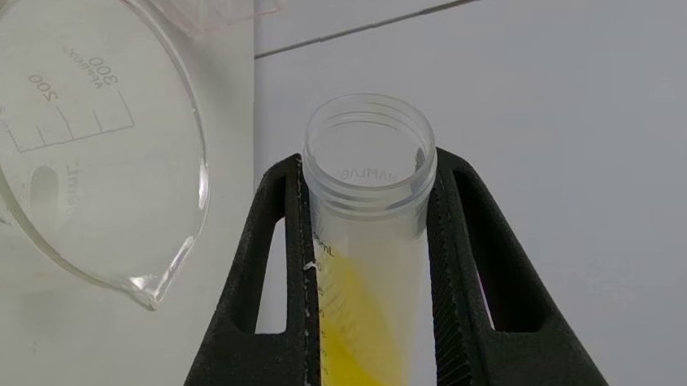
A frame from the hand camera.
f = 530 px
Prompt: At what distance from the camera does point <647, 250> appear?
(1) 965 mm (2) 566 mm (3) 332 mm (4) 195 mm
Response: 3

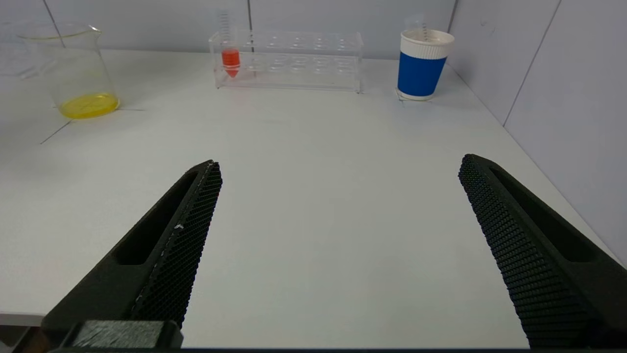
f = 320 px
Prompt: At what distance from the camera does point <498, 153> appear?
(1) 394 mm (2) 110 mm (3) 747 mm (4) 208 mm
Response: 1

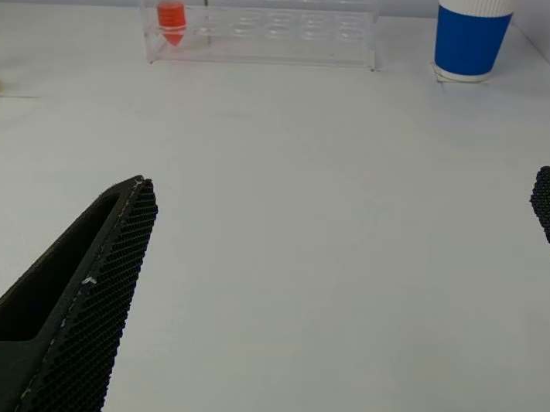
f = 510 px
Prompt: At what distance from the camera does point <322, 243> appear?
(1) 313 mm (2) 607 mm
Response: 1

